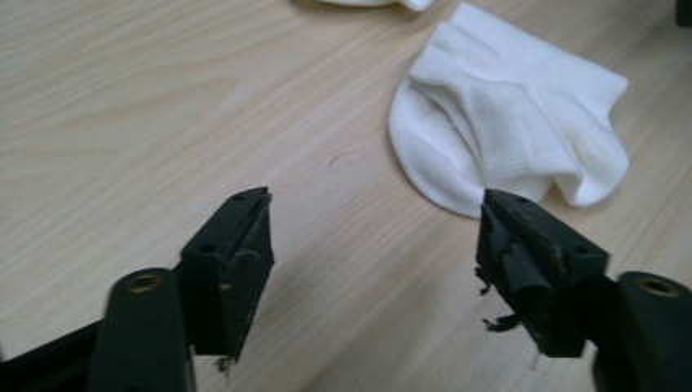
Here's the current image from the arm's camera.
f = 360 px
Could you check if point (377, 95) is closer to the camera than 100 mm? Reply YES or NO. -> NO
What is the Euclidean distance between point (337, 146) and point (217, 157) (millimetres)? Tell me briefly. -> Best guess: 47 mm.
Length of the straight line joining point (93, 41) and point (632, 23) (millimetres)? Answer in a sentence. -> My estimate is 282 mm.
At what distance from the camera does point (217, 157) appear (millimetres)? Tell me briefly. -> About 136 mm.
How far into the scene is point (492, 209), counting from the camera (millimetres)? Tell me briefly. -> Maybe 89 mm.
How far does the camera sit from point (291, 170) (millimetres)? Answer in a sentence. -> The depth is 136 mm.
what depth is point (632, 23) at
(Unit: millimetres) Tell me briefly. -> About 201 mm.
